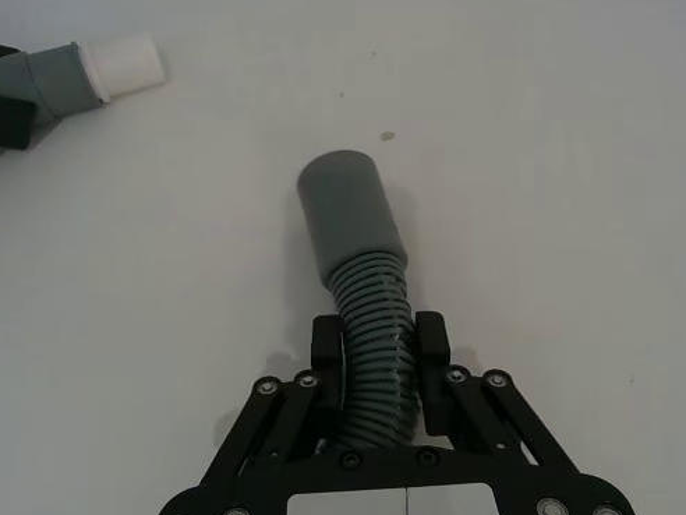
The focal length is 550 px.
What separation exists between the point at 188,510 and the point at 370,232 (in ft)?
0.312

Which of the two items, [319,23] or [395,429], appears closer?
[395,429]

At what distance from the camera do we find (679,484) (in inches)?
6.21

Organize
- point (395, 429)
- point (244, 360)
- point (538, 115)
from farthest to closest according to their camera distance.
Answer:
point (538, 115), point (244, 360), point (395, 429)

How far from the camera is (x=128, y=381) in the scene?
18.7 centimetres

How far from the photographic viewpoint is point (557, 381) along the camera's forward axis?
0.576 feet

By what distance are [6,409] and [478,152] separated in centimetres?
19.9

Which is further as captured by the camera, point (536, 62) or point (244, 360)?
point (536, 62)

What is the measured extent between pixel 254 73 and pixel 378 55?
0.057 m

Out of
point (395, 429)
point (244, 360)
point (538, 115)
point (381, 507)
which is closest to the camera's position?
point (381, 507)

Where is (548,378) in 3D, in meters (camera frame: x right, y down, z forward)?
(0.067, 0.040, 0.176)

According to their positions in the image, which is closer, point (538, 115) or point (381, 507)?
point (381, 507)

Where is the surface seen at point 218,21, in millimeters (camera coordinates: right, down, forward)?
(-60, -114, 270)

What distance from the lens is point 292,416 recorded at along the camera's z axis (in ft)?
0.459

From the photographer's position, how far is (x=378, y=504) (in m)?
0.104

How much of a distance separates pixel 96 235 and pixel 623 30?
0.250 m

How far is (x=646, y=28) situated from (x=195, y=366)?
9.79 inches

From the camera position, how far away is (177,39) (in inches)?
10.45

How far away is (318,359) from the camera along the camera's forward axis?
0.513 ft

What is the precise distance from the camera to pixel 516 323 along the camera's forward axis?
0.187 meters

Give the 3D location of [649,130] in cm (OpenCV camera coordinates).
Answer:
(12.8, -5.3, 22.5)

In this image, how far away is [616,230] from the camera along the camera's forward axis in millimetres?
204

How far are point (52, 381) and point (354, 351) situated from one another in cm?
10.9
